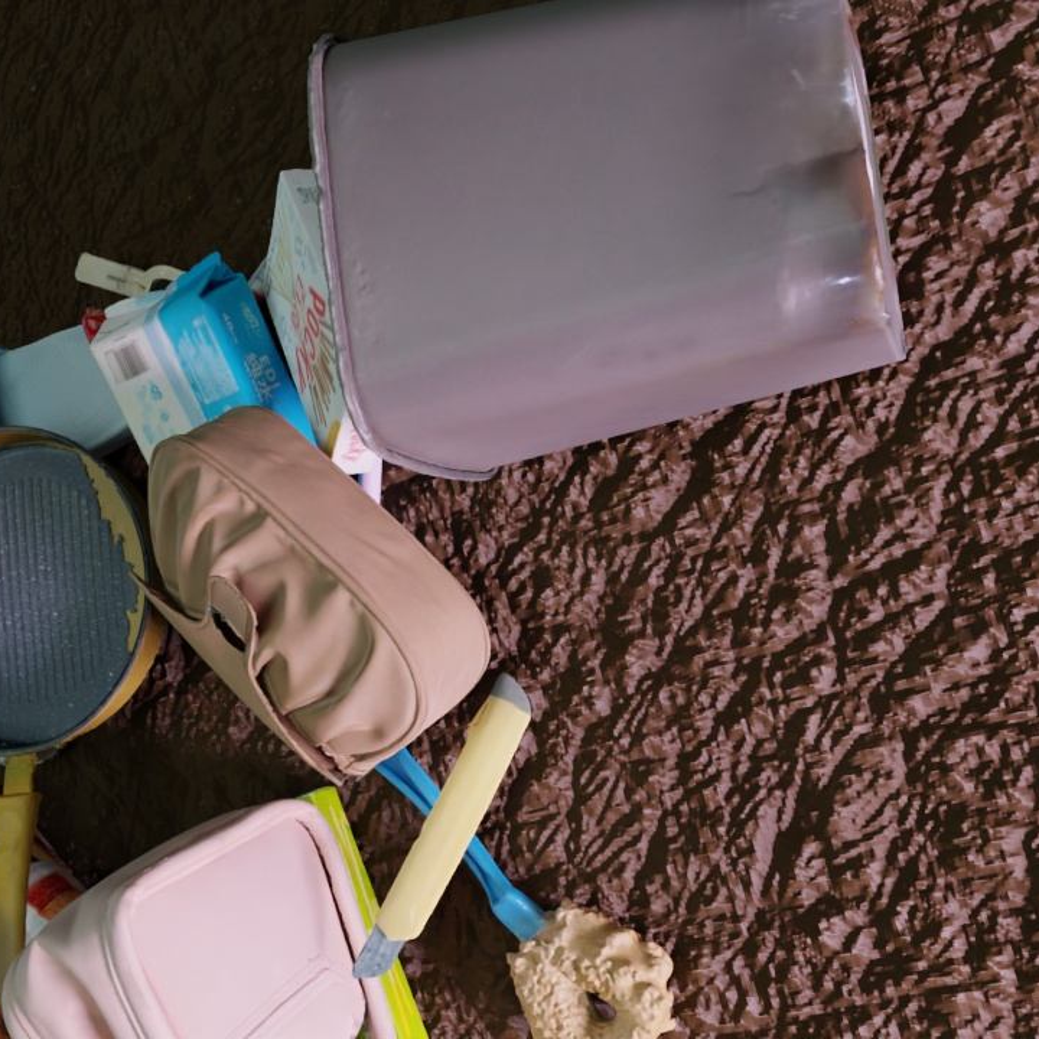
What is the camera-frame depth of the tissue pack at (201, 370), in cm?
77.3
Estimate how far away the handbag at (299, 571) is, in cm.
69.5
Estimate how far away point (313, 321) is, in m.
0.706
